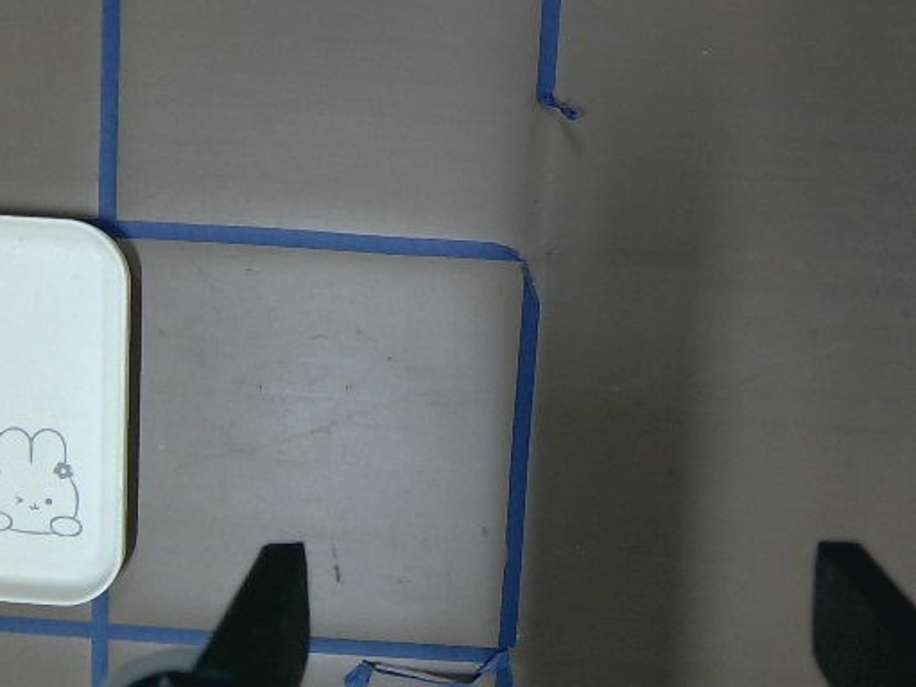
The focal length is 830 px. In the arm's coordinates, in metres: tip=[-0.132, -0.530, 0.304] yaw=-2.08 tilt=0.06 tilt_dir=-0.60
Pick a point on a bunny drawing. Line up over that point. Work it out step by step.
Bunny drawing: at (31, 494)
Going straight down, the gripper lands at: (528, 333)
Offset right in the picture ~ -0.291 m
Offset up in the picture ~ -0.089 m
Picture right, in the arm's axes = (cos(yaw), sin(yaw)) = (cos(-2.08), sin(-2.08)) = (-0.487, -0.873)
Picture up, in the arm's axes = (-sin(yaw), cos(yaw)) = (0.873, -0.487)
Move = offset right * picture right + offset up * picture up = -0.291 * (-0.487, -0.873) + (-0.089) * (0.873, -0.487) = (0.064, 0.297) m
Goal = tip + move = (-0.132, -0.530) + (0.064, 0.297) = (-0.068, -0.233) m
Length of the move = sqrt(0.064**2 + 0.297**2) = 0.304 m
Already lined up (within 0.02 m)? 0.304 >= 0.02, so no
